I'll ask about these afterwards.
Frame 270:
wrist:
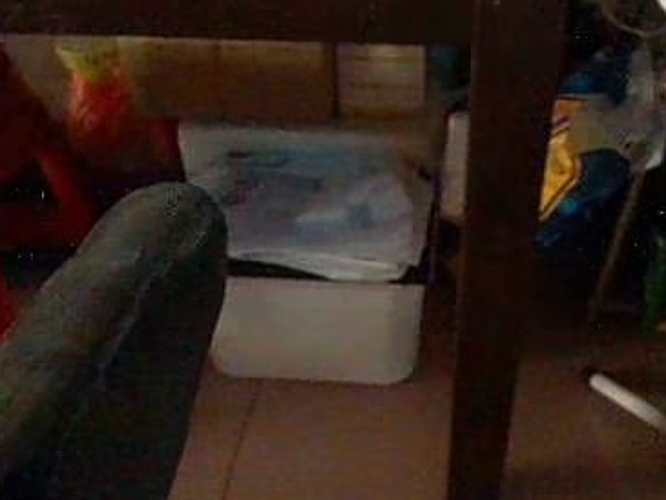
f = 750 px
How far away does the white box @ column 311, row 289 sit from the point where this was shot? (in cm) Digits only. 93.9
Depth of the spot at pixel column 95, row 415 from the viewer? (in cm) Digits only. 6.7
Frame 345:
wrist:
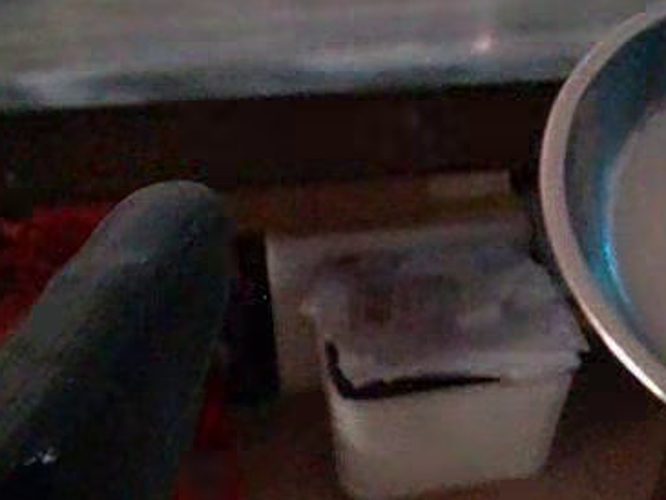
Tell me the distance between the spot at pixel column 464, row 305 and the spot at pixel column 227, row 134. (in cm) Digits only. 56.8
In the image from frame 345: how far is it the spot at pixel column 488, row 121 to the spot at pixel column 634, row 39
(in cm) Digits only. 23.8
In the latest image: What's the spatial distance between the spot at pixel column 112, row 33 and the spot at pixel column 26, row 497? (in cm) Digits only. 44.0
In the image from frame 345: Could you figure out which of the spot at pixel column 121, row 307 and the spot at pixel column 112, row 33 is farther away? spot at pixel column 112, row 33
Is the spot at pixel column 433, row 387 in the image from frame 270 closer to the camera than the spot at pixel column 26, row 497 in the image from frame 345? Nope
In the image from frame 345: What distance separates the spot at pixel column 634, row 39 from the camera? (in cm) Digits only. 20.4
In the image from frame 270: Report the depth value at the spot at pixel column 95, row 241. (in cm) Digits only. 8.4
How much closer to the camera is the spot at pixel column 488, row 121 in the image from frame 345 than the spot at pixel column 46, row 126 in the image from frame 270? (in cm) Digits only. 52.8
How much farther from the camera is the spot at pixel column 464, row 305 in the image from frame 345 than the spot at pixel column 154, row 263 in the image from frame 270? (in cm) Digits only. 84.7
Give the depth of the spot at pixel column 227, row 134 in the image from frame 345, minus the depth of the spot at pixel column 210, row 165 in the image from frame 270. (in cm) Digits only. -64.9
